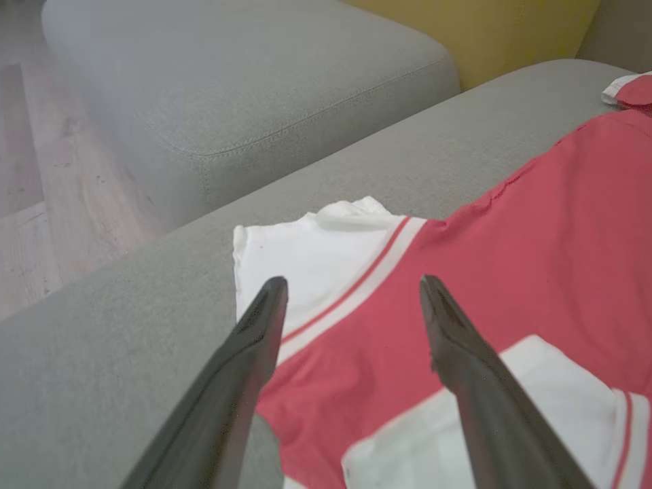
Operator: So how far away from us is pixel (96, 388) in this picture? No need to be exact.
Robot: 0.20 metres.
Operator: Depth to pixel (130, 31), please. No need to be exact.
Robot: 0.64 metres.
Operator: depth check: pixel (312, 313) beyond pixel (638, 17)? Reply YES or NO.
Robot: NO.
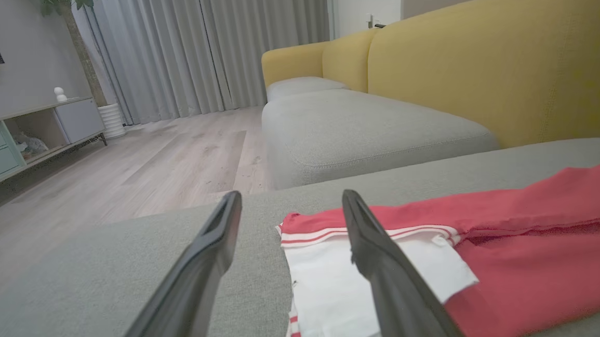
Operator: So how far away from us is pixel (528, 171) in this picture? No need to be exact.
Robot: 0.36 metres.
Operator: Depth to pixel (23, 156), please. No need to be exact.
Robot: 1.72 metres.
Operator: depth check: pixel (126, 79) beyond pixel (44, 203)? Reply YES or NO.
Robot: YES.
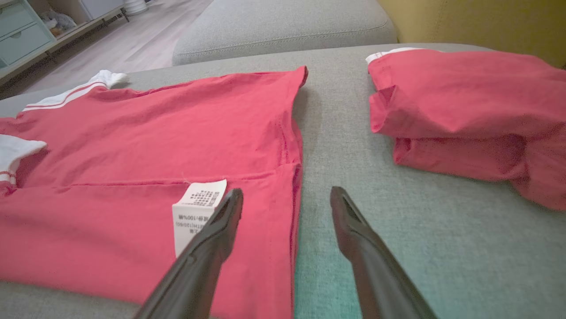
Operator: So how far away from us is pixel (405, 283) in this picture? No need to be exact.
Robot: 0.06 metres.
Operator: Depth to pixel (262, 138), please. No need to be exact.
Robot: 0.19 metres.
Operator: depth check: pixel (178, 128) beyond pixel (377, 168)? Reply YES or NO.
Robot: YES.
